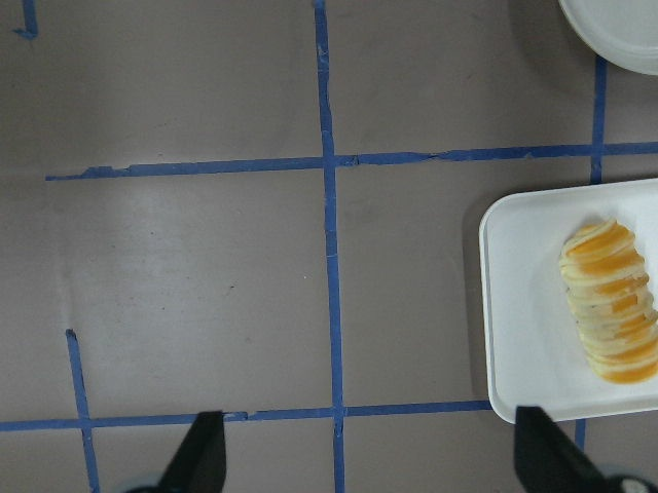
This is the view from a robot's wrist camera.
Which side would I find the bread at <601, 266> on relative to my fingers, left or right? right
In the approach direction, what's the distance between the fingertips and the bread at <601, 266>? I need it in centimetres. 24.1
